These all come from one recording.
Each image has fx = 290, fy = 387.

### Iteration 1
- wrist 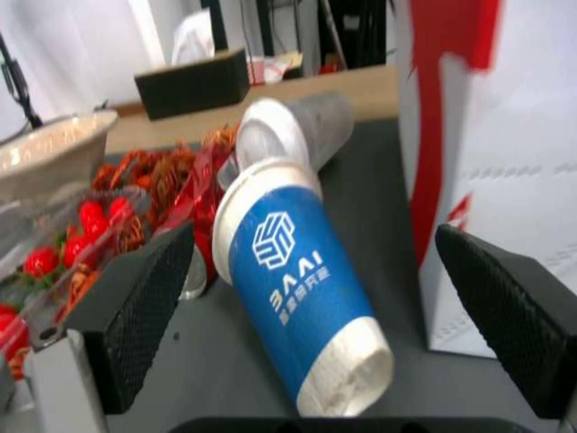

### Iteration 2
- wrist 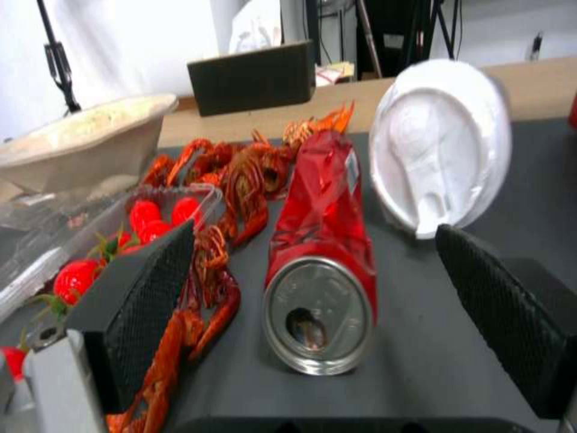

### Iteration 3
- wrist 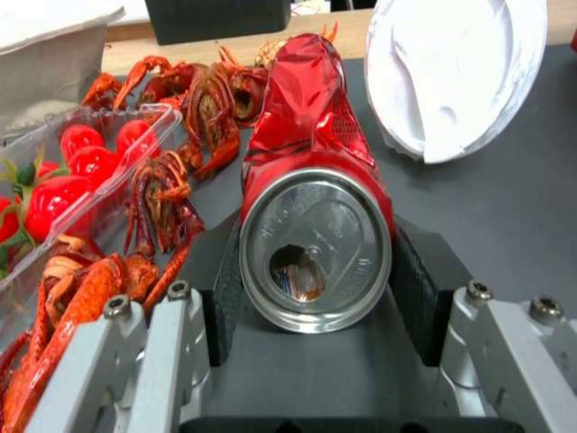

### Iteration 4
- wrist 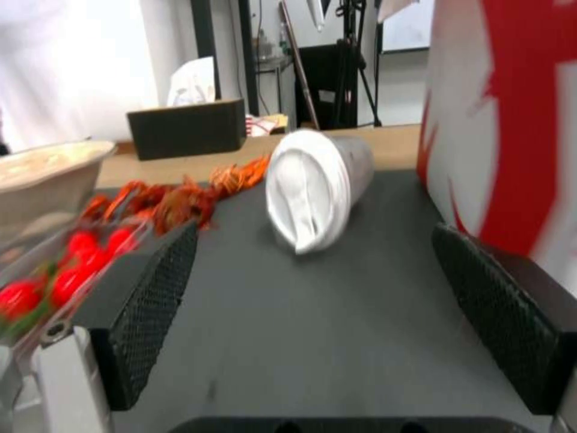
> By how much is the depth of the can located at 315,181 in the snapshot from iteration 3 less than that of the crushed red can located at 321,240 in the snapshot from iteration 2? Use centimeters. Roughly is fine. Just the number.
4
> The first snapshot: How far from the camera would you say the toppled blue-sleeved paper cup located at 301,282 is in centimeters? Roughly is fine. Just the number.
16
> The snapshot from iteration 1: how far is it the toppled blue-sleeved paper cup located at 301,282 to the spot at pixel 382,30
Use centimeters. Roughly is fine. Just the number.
227
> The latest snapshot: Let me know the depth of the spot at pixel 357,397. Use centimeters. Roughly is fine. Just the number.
17
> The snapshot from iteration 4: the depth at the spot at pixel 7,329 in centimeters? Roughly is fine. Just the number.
23
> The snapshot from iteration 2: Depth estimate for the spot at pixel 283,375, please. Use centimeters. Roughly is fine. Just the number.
16
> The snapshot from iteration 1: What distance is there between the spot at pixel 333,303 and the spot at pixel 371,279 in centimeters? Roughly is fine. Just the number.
10
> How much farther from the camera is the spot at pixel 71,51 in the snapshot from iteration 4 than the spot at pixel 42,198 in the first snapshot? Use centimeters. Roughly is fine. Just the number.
24
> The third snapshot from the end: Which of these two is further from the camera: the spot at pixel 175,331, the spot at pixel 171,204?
spot at pixel 171,204
